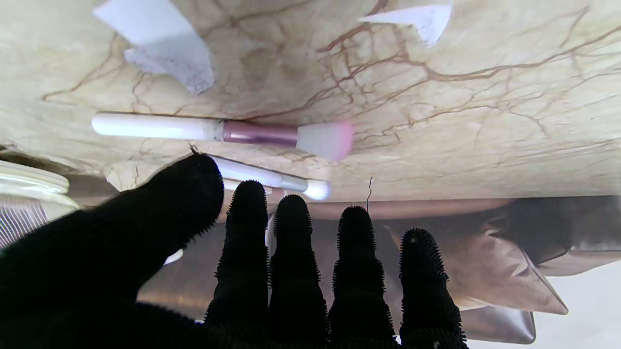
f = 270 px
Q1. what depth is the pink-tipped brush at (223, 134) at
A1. About 14.3 centimeters

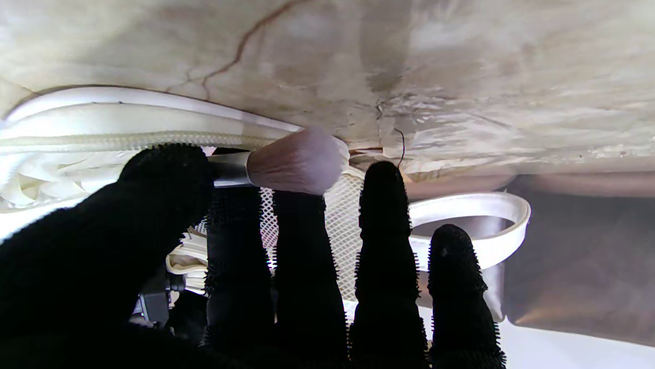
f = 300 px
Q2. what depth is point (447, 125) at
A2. About 11.8 centimeters

